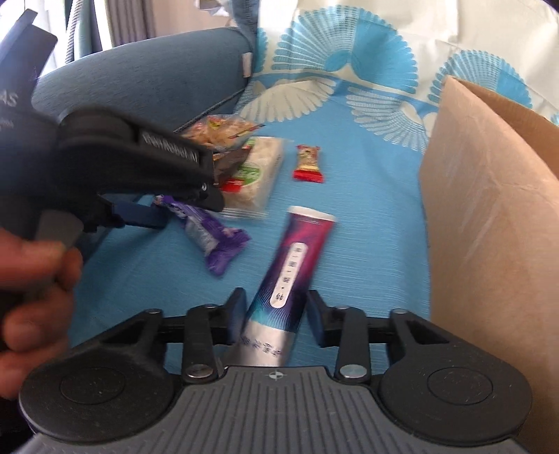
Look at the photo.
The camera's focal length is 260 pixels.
- Does the spot at (196,278) fall at a range of less than 400 millimetres from the camera? True or false?
- True
- Not the pixel distance, the real one: how far is the spot at (473,133) from the spot at (182,434)? Report lengths in mm. No need to be exact.
- Roughly 203 millimetres
- Distance of the spot at (495,213) from the lens? Report lengths in mm. No need to be exact.
- Roughly 97 millimetres
- How far does the spot at (473,133) lie from the point of view of this shot? Report lengths in mm. No need to be exact.
- Roughly 127 millimetres
- Which is further into the scene, the spot at (182,434) or the spot at (346,173)?
- The spot at (346,173)
- How far is the spot at (306,171) from where the picture was taken? Report lengths in mm. No need to be exact.
- Roughly 266 millimetres
